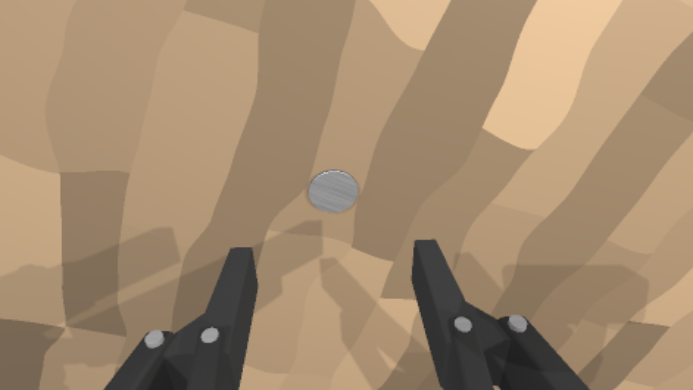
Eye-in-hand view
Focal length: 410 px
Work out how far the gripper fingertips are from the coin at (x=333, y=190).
That's about 43 millimeters.

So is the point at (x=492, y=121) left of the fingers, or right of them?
From what I can see, right.

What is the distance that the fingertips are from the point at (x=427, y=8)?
approx 101 millimeters

